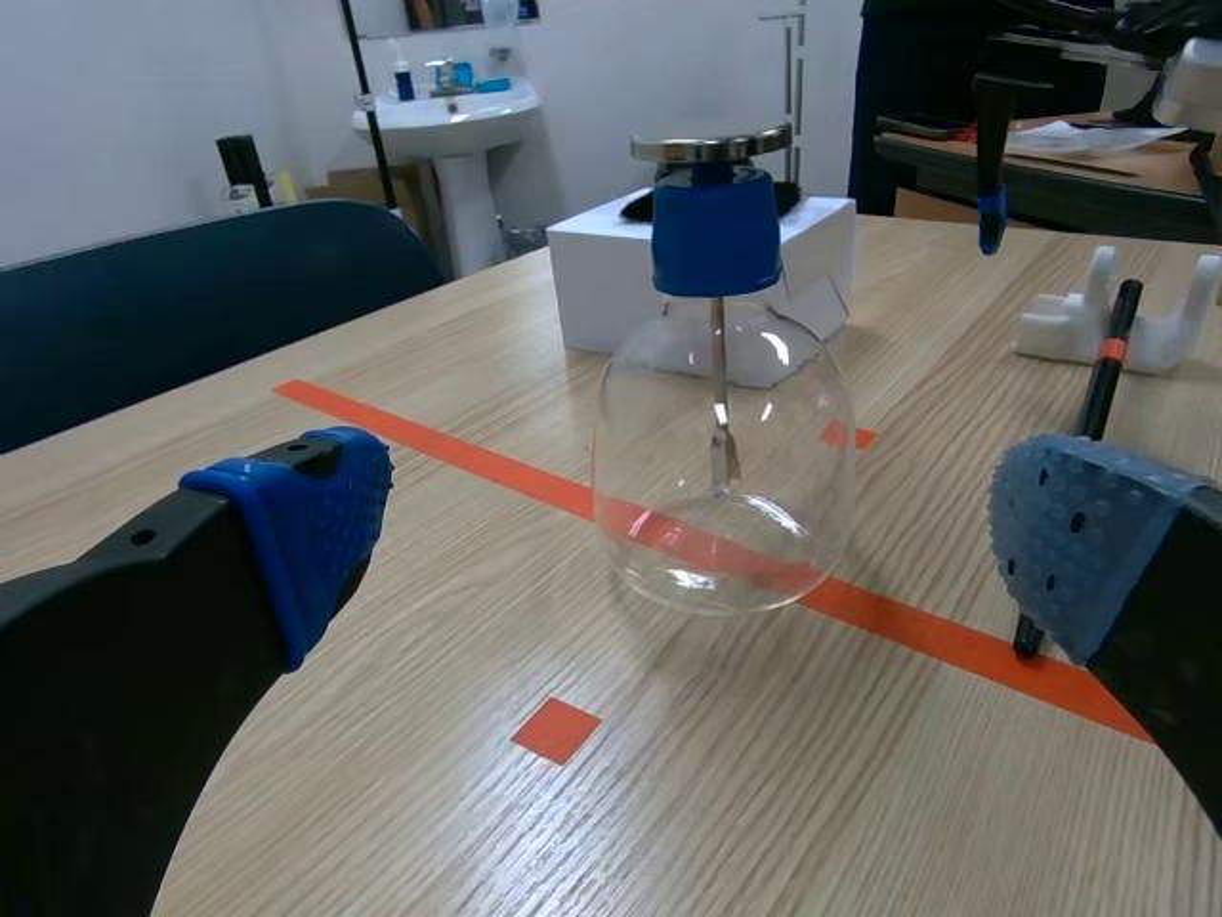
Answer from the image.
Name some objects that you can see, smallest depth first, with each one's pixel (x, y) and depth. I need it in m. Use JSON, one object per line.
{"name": "clear glass jar", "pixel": [724, 444], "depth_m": 0.223}
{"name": "black stick", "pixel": [1102, 386], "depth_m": 0.337}
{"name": "white plastic holder", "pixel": [1072, 329], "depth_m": 0.412}
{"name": "white box", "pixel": [602, 266], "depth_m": 0.442}
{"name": "dark blue chair", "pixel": [92, 333], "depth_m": 0.502}
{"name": "white paper", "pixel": [1058, 136], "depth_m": 0.937}
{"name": "white sink", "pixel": [457, 134], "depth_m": 2.198}
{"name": "blue soap bottle", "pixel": [401, 67], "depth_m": 2.271}
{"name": "chrome faucet", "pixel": [445, 69], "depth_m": 2.284}
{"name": "cardboard box", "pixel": [358, 184], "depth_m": 2.451}

